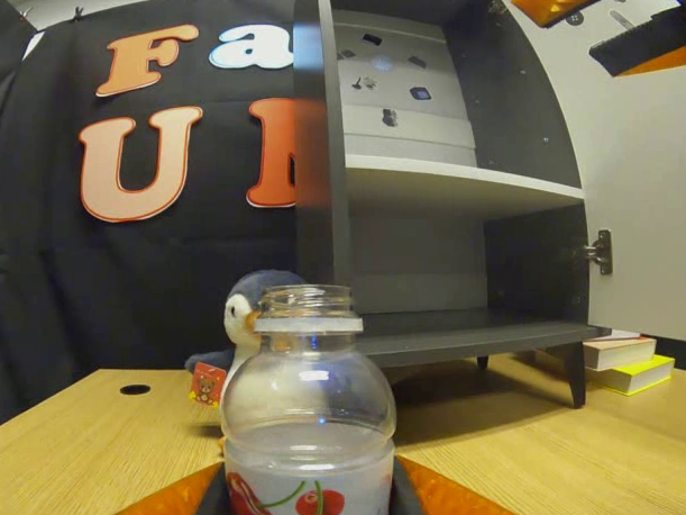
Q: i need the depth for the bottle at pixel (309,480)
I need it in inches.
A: 3.5 inches
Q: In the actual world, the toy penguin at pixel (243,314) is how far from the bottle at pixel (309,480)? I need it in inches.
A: 11.2 inches
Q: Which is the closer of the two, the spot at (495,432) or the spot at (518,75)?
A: the spot at (495,432)
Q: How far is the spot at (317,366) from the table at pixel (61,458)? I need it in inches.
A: 15.8 inches
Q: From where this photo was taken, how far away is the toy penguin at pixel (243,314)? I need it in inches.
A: 14.0 inches
